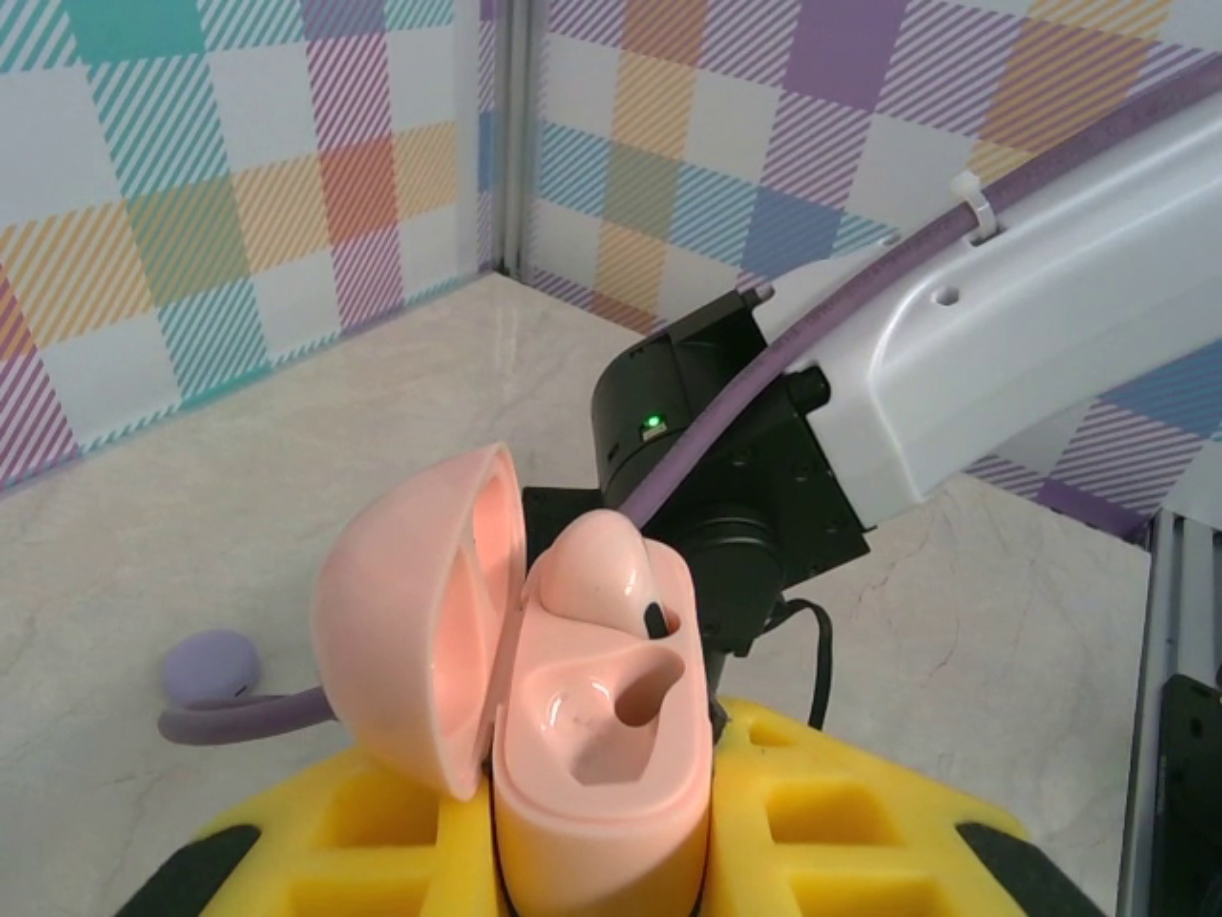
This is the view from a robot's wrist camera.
Question: Between the seated pink earbud and the pale pink charging case, which is nearer the lens?
Answer: pale pink charging case

Question: Is the seated pink earbud small enough across to fit a 0.03 meters opening?
Answer: Yep.

Question: Estimate the camera's range to the lid. Report lengths in m.
Answer: 0.063

